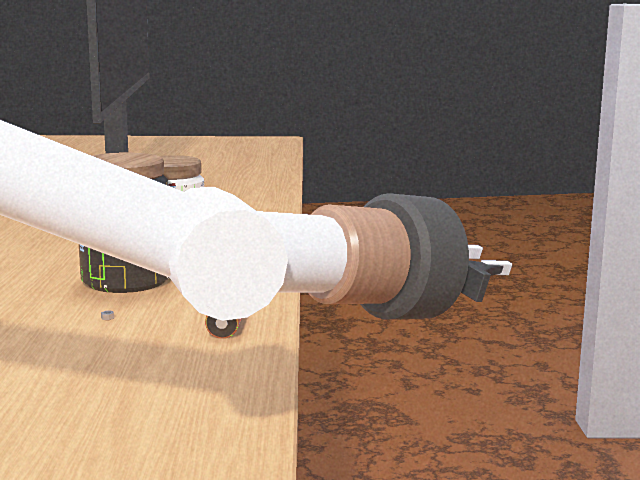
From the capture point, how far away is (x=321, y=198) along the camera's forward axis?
14.970 ft

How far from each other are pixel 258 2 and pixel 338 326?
2.021 m

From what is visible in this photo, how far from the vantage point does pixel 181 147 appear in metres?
1.657

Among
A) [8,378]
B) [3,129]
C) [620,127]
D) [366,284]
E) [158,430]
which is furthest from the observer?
[620,127]

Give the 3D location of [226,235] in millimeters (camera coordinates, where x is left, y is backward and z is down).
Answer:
(46, -450, -2)

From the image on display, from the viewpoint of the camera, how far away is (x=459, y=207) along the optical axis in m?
4.489

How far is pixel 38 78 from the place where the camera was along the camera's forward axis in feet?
13.603

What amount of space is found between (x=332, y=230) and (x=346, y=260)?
0.060 feet

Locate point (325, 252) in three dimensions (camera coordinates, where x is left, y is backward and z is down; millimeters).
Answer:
(-3, -500, 7)

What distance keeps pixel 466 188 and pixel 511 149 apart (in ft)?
0.997

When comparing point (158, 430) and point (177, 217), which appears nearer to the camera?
point (177, 217)

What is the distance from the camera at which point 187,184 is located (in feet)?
2.928

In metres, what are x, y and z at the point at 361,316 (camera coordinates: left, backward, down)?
(-0.131, -2.907, 0.241)

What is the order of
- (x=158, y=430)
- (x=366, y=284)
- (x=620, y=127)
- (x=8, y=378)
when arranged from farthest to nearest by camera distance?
(x=620, y=127)
(x=8, y=378)
(x=158, y=430)
(x=366, y=284)

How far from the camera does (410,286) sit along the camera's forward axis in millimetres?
533

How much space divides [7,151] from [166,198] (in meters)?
0.078

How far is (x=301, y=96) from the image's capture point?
441.8 centimetres

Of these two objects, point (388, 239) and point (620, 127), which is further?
point (620, 127)

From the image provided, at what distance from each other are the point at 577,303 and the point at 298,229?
2.708 m

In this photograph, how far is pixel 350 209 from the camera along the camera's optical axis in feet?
1.716

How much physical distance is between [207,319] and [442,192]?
159.69 inches

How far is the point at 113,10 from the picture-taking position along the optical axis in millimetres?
1098

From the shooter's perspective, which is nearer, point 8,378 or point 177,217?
point 177,217
